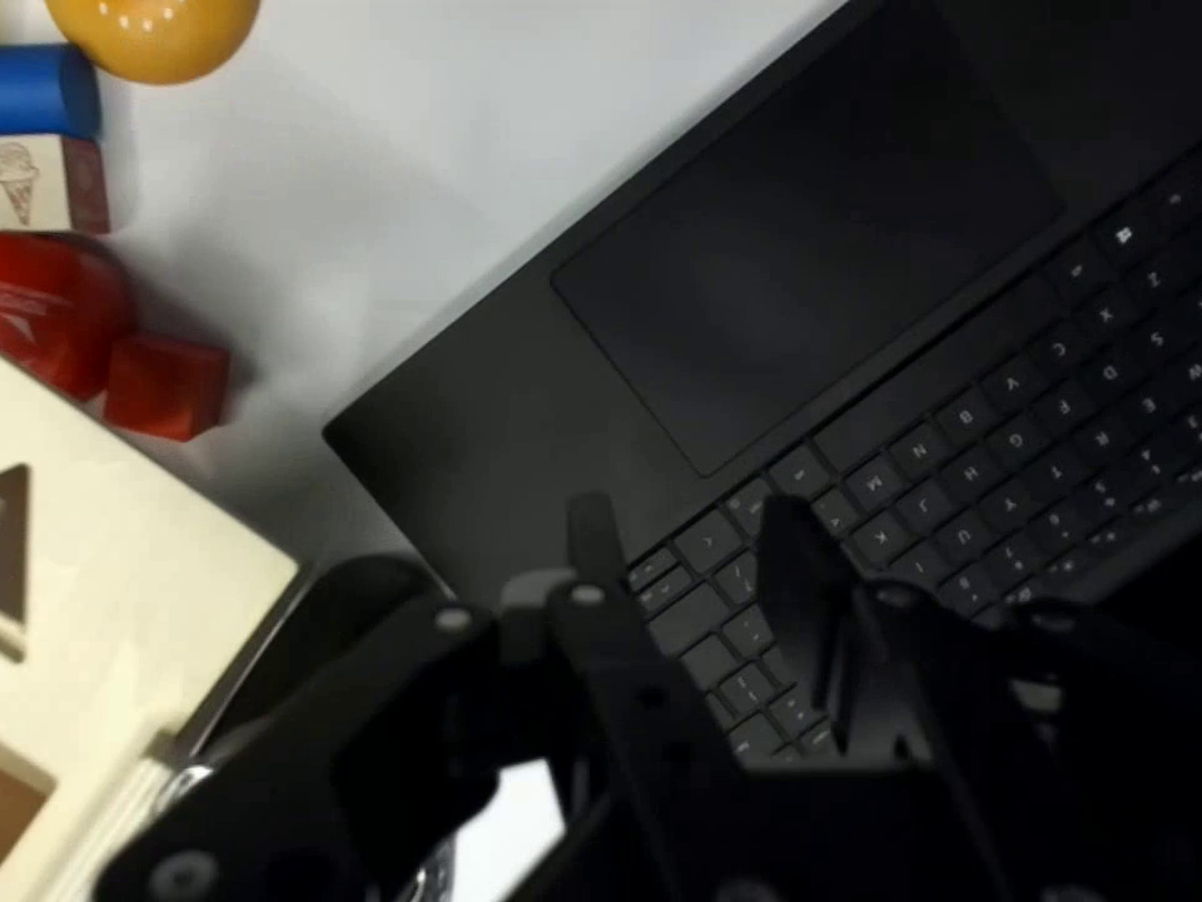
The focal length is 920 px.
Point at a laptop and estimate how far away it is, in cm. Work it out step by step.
Location: (924, 308)
Edges: (722, 104), (1116, 591)
Apparent size = sqrt((1116 - 722)^2 + (591 - 104)^2) = 626 px
Physical size ≈ 22.6 cm
Depth = focal length * physical size / apparent size = 920 * 22.6 / 626 = 33.2 cm
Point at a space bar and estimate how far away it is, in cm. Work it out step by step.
Location: (1018, 315)
Edges: (824, 455), (1051, 291)
Apparent size = sqrt((1051 - 824)^2 + (455 - 291)^2) = 280 px
Physical size ≈ 9.4 cm
Depth = focal length * physical size / apparent size = 920 * 9.4 / 280 = 30.9 cm
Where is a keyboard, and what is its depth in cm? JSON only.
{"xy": [1107, 390], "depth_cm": 32.1}
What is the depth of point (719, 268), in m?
0.312
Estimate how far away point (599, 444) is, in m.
0.325
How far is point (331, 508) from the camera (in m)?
0.334
